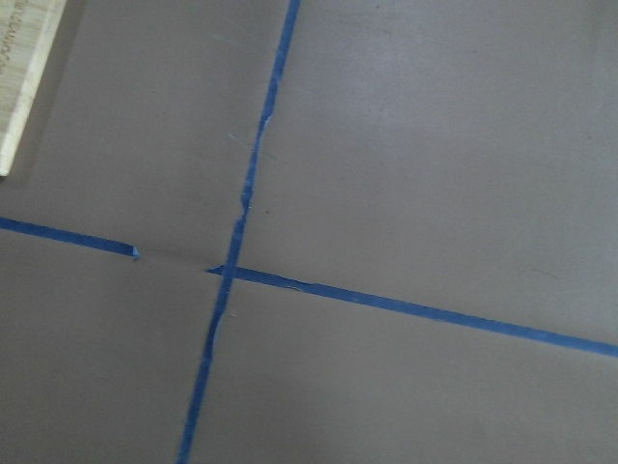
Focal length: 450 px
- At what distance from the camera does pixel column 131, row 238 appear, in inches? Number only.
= 15.4
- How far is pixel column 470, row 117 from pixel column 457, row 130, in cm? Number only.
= 1.8
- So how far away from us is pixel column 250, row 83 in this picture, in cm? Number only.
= 40.6
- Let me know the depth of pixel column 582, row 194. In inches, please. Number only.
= 16.0
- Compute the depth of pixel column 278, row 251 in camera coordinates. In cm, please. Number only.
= 39.4
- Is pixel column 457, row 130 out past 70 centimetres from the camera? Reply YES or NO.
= NO
